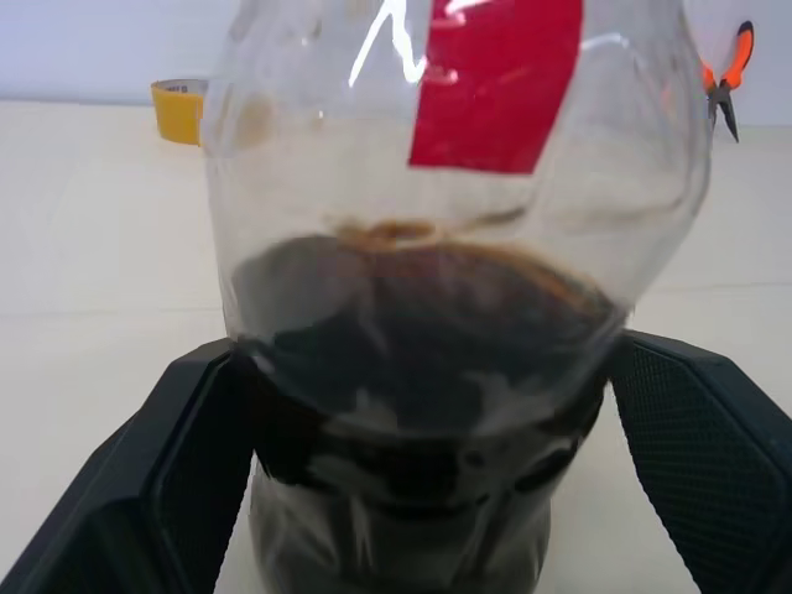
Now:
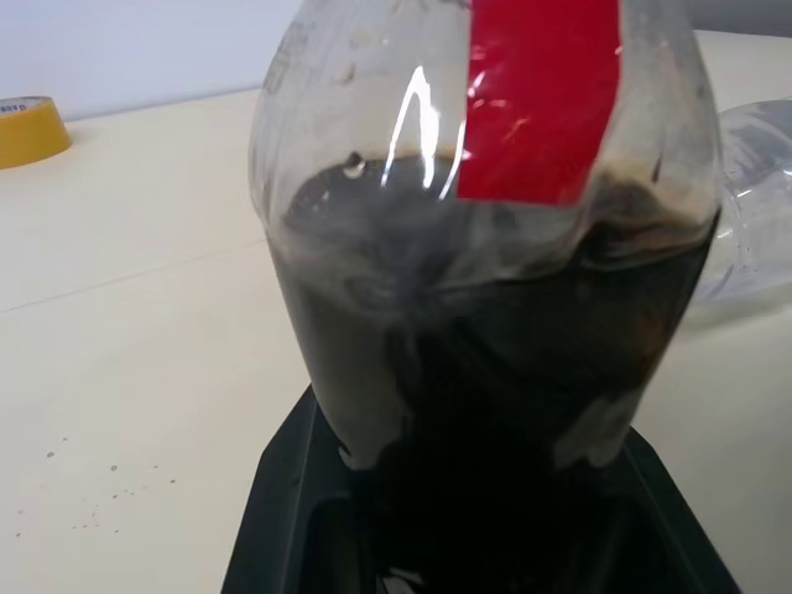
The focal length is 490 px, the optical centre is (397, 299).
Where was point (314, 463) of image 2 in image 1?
on the gripper
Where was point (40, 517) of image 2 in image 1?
out of view
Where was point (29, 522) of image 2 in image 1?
out of view
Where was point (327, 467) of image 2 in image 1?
on the gripper
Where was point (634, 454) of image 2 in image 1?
on the gripper
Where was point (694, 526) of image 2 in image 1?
on the gripper
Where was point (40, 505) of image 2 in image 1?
out of view
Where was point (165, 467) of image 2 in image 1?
out of view
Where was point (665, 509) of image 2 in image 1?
on the gripper
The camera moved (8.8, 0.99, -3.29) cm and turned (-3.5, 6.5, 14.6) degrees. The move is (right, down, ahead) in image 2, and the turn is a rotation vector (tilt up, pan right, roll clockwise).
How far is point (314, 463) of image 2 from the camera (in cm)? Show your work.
In image 1: it moves with the camera, so can't triangulate
Depth ≈ 6.5 cm
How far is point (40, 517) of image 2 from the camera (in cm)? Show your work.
In image 1: out of view, so can't triangulate
Depth ≈ 14.3 cm
